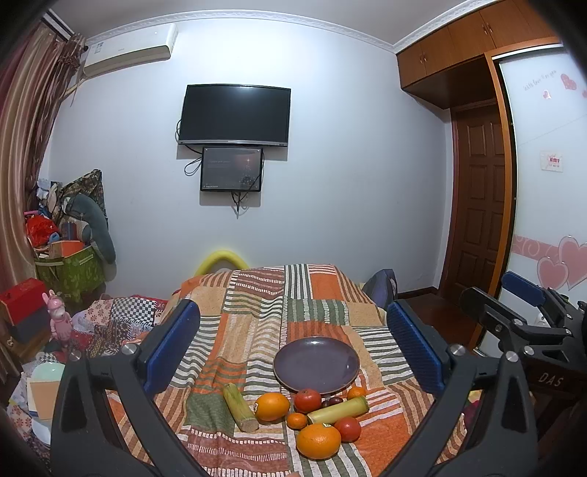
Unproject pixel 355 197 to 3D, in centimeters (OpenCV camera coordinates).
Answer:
(47.3, -29.8, 167.2)

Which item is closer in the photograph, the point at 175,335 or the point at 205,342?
the point at 175,335

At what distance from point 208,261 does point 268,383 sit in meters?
1.196

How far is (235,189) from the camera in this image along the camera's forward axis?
54.10 inches

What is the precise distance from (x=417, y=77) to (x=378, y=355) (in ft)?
6.650

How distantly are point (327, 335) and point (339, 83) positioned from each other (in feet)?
5.703

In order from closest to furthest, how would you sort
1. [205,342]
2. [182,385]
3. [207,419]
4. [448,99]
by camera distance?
[207,419] → [182,385] → [205,342] → [448,99]

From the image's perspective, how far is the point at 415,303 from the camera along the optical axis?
193.2 cm

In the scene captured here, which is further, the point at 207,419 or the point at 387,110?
the point at 387,110

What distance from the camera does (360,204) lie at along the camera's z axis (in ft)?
5.552

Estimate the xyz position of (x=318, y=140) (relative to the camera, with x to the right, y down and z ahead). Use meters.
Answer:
(0.174, -0.690, 1.514)

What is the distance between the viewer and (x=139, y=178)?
1250 mm

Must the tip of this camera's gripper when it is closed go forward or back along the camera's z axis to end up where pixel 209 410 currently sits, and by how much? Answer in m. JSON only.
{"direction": "forward", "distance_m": 0.160}

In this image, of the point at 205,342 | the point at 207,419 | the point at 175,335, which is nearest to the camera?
the point at 175,335

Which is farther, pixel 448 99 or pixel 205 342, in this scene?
pixel 448 99

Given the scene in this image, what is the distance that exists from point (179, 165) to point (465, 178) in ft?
8.047

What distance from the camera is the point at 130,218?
1.280 meters

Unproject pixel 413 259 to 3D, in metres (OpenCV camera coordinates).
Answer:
(1.158, 0.228, 1.961)

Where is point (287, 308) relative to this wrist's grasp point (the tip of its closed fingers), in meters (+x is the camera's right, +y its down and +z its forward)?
(-0.021, 0.197, 0.568)

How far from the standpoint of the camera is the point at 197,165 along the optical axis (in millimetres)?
1347

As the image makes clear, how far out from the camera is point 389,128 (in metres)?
1.630

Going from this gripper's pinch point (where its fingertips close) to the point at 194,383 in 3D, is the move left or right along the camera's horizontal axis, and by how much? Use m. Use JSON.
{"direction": "left", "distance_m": 0.205}

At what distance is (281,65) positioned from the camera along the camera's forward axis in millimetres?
1327

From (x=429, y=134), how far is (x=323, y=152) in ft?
3.910

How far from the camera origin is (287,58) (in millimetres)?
1321

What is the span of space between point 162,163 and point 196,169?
0.255m

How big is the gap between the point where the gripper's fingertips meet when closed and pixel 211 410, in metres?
0.344
